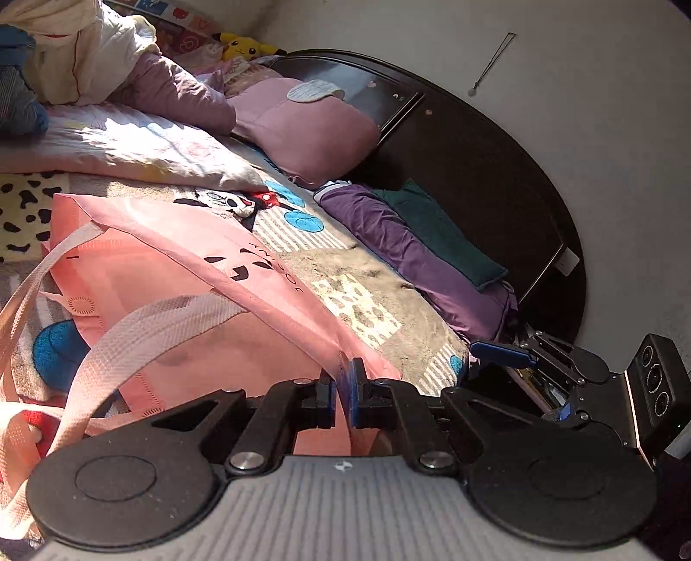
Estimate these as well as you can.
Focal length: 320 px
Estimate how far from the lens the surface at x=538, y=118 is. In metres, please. I'd estimate 0.936 m.
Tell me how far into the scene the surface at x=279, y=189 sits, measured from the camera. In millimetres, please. Roughly 740 mm from the viewpoint.
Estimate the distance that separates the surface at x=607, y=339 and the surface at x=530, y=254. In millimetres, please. ~488 mm
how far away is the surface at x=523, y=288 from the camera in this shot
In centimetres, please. Its depth is about 93.1 cm.
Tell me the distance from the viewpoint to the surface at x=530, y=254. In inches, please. Roughly 36.7 in.
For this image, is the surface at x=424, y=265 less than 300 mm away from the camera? No.
